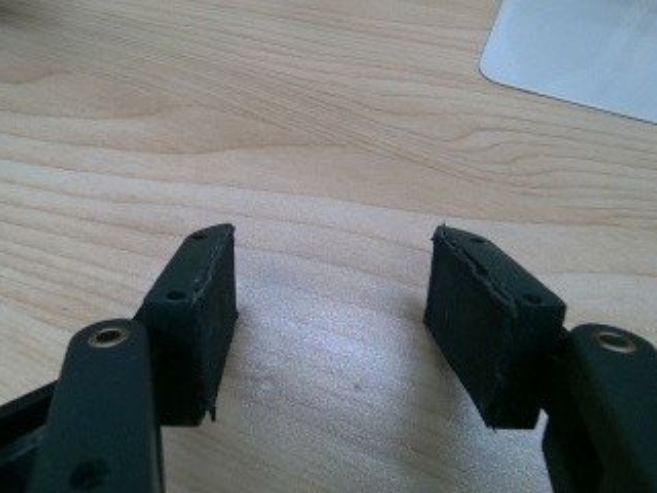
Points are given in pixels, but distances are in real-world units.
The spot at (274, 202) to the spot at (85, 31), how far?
12.2 centimeters
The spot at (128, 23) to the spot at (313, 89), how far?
8.8 centimeters
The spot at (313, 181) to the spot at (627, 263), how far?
8.8 centimeters
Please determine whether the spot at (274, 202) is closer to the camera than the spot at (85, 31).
Yes
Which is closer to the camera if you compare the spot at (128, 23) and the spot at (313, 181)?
The spot at (313, 181)
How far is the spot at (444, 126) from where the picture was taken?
15.1 centimeters
